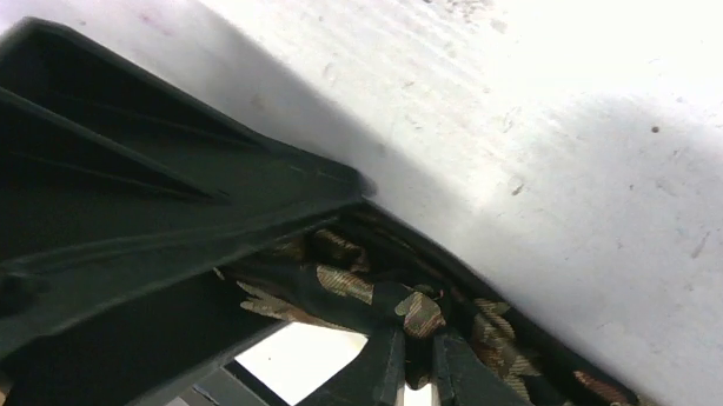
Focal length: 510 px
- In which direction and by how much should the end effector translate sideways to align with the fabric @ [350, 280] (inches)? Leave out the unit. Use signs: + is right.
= -0.7
